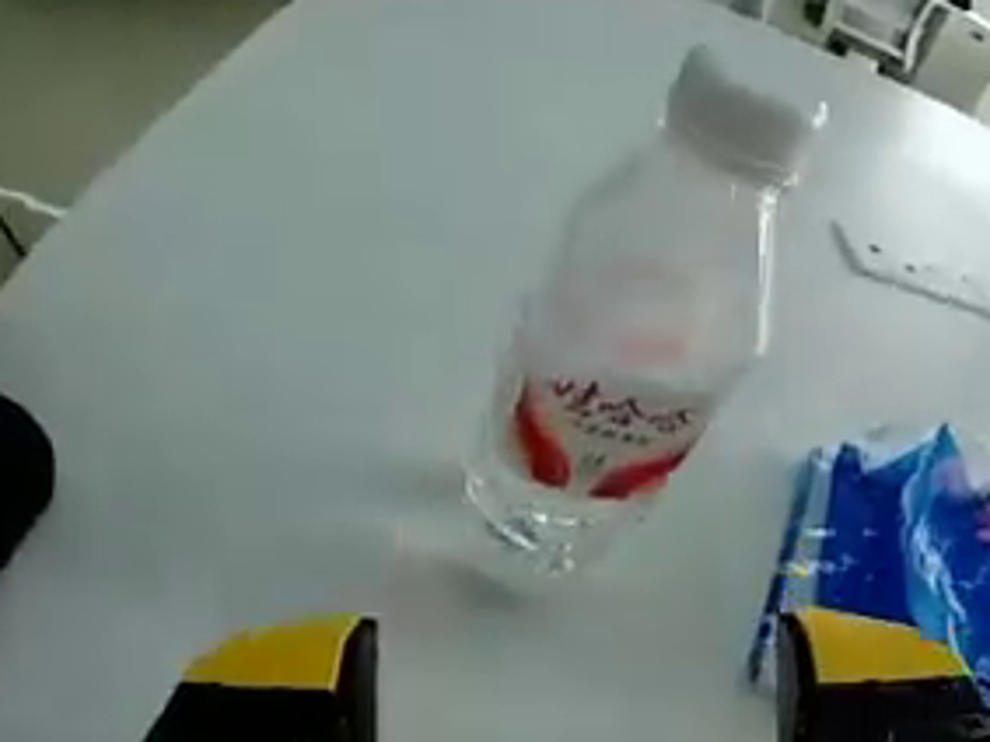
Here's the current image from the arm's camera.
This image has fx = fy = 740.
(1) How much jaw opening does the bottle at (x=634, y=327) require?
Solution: 5.1 centimetres wide.
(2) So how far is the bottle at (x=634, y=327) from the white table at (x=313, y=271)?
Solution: Estimated: 19.7 centimetres.
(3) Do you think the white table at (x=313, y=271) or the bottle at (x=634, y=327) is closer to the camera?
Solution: Going with the bottle.
